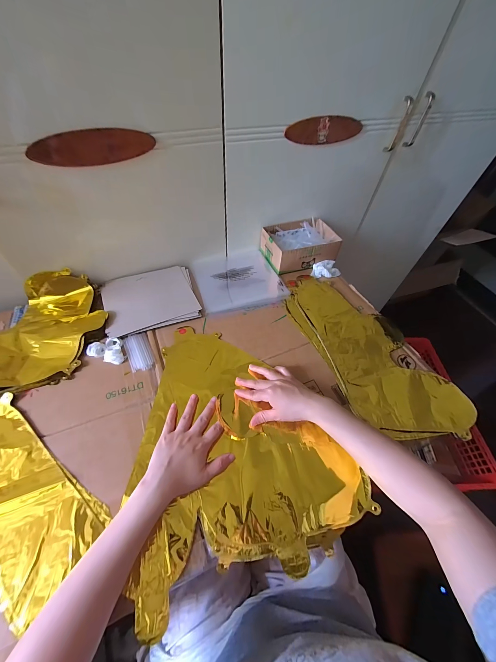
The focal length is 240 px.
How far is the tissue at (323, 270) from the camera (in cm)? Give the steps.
Endpoints: (310, 273), (340, 273)
Real size ≈ 7.9 cm
Size in pixels = 340 − 310 = 30 px
Depth = focal length × real size ÷ size in pixels = 240 × 7.9 ÷ 30 = 63.2 cm
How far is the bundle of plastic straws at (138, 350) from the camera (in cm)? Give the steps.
Endpoints: (133, 334), (144, 370)
Real size ≈ 7.6 cm
Size in pixels = √((144 − 133)² + (370 − 334)²) = 38 px
Depth = focal length × real size ÷ size in pixels = 240 × 7.6 ÷ 38 = 48.0 cm
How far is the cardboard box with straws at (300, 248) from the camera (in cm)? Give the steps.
Endpoints: (262, 254), (341, 238)
Real size ≈ 22.0 cm
Size in pixels = √((341 − 262)² + (254 − 238)²) = 81 px
Depth = focal length × real size ÷ size in pixels = 240 × 22.0 ÷ 81 = 65.2 cm
